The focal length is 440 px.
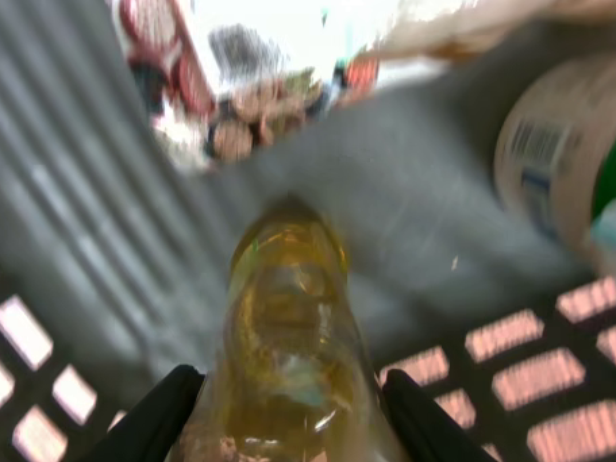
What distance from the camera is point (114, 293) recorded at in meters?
0.183

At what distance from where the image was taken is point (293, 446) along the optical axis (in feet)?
0.229

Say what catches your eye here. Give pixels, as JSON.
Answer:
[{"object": "amber bottle", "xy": [285, 296]}]

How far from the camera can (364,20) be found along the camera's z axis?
123 millimetres

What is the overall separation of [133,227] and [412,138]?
115 millimetres

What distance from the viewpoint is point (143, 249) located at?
0.582 ft

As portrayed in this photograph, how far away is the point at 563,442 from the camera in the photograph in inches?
4.94

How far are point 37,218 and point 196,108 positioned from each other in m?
0.083

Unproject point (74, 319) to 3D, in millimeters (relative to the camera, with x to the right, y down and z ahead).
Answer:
(-99, 38, 181)

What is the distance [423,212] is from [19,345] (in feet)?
0.527

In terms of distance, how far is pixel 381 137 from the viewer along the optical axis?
16.5 cm

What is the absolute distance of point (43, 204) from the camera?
16.9cm

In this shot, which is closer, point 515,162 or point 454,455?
point 454,455

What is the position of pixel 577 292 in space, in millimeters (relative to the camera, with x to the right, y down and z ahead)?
(101, 23, 168)

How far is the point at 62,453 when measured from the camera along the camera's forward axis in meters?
0.154

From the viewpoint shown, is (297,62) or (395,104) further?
(395,104)

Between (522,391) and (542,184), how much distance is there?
67 mm

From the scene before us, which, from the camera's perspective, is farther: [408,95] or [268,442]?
[408,95]
